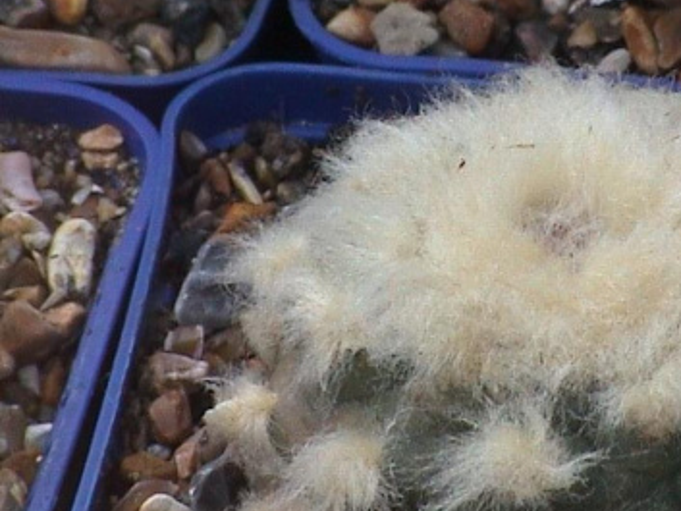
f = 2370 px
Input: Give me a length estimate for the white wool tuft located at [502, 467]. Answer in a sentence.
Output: The real-world length of the white wool tuft located at [502, 467] comes to approximately 1.5cm.
